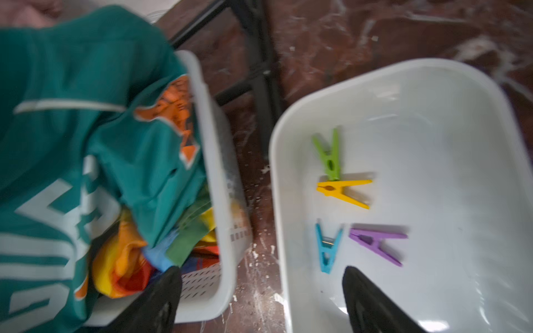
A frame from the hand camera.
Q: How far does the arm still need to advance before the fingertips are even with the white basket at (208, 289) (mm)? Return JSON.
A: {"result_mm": 51}
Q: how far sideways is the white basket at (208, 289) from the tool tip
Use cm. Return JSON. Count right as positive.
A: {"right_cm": -5.2}
